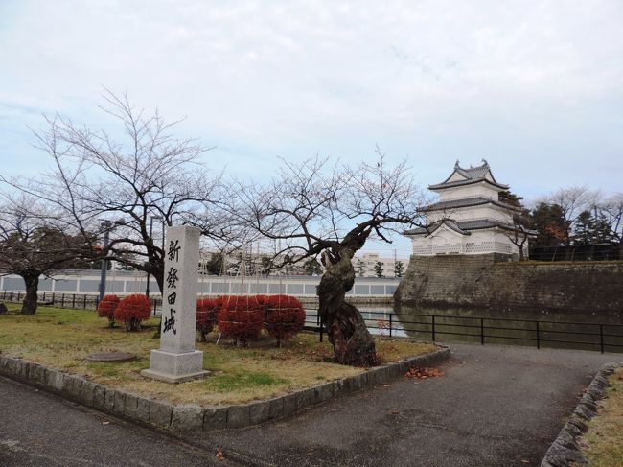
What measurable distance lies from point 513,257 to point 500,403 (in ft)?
115

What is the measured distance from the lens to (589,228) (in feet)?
140

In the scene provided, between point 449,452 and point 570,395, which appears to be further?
point 570,395

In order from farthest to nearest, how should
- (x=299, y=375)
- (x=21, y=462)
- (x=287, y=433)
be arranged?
(x=299, y=375) → (x=287, y=433) → (x=21, y=462)

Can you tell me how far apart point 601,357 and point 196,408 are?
10.4m

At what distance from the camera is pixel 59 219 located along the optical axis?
30.9 ft

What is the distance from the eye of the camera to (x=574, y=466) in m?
3.76

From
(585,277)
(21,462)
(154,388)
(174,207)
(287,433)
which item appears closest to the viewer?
(21,462)

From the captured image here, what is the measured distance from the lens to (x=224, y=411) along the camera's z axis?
4.91 m

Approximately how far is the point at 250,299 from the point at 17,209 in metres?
6.59

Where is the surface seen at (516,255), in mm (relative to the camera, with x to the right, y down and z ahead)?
(18668, 2011, 37969)

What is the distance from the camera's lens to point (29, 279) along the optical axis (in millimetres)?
16906

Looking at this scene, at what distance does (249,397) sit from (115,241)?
263 inches

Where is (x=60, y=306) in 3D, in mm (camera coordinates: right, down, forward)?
(-14199, 4127, 23578)

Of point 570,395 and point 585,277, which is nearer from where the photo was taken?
point 570,395

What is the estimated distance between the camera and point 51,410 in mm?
5516

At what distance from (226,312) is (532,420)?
6.84 m

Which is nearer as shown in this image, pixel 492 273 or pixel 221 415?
pixel 221 415

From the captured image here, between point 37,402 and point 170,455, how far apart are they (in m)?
3.00

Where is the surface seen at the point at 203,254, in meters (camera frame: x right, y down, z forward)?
(-3.22, 0.63, 12.45)

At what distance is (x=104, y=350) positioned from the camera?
8961mm

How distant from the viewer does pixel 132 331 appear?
12742 mm

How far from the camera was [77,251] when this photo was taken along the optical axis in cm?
983
